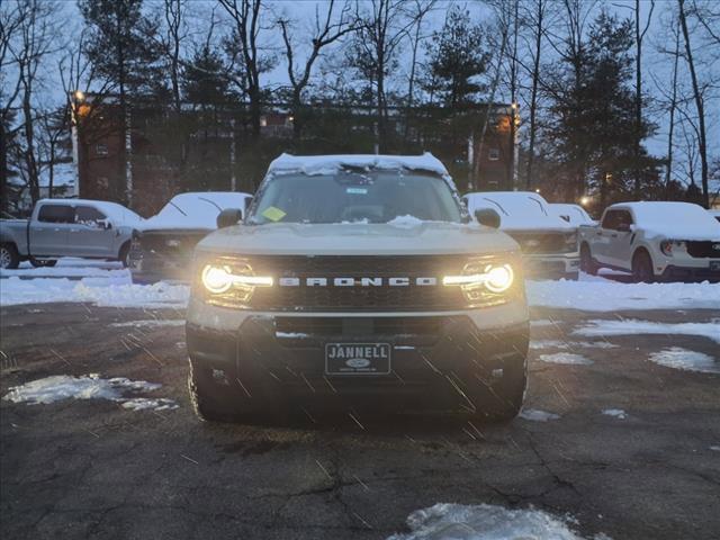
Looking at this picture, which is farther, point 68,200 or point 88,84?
point 88,84

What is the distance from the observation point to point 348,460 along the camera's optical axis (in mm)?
3406

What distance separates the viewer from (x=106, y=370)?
541cm

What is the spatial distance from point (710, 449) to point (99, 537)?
332 centimetres

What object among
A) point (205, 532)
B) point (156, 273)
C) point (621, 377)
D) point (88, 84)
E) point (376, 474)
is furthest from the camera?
point (88, 84)

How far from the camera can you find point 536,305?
941 centimetres

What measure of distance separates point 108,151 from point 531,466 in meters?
53.6

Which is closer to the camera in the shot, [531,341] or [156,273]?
[531,341]

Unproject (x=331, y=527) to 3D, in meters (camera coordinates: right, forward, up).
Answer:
(-0.13, 2.68, -1.13)

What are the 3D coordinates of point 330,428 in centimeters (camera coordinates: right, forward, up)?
(-19, 389, -101)

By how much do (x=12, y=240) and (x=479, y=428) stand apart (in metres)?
16.6

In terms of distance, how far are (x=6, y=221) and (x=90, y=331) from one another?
12238mm

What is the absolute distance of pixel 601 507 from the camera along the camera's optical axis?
282 cm

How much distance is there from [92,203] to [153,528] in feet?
51.9

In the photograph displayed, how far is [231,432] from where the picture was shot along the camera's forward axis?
3887 mm

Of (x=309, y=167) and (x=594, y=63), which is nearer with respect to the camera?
(x=309, y=167)

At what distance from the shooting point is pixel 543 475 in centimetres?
320

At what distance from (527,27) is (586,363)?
32272 mm

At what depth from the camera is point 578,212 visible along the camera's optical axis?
20.9m

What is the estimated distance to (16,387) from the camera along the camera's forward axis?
492 cm

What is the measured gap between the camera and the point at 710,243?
1115 centimetres

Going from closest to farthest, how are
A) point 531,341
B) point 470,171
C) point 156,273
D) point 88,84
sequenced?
point 531,341 → point 156,273 → point 470,171 → point 88,84

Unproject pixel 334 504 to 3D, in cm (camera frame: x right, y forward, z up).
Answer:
(-12, 289, -112)
